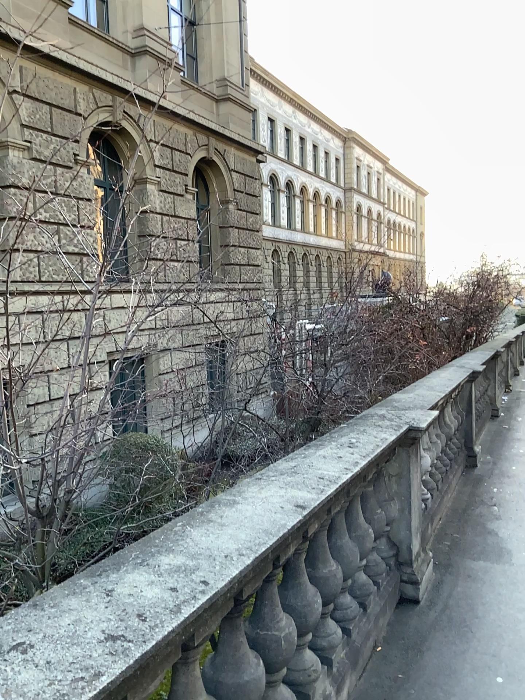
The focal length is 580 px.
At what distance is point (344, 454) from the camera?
2494 millimetres

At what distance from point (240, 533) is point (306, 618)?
821 millimetres

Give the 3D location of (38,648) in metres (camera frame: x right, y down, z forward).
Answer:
(-0.41, 0.56, 1.06)

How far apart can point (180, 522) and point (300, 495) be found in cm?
46

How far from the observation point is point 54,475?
1.83 meters

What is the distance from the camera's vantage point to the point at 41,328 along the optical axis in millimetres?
1685

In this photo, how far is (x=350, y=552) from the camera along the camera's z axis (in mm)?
2783

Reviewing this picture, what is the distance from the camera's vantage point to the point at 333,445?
262cm

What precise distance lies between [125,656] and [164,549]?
435 millimetres

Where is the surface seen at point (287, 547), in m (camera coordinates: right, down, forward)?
(0.08, 0.67, 1.89)

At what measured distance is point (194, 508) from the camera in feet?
6.04

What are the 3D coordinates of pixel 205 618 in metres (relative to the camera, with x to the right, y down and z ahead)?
(-0.13, 0.62, 1.30)

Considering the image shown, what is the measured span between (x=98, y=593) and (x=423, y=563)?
296 centimetres

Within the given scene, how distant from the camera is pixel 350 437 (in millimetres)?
2738

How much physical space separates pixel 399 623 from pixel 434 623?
19 cm

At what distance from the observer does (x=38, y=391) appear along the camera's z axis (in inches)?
76.4

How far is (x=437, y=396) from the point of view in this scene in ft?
12.7

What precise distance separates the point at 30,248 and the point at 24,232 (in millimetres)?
186
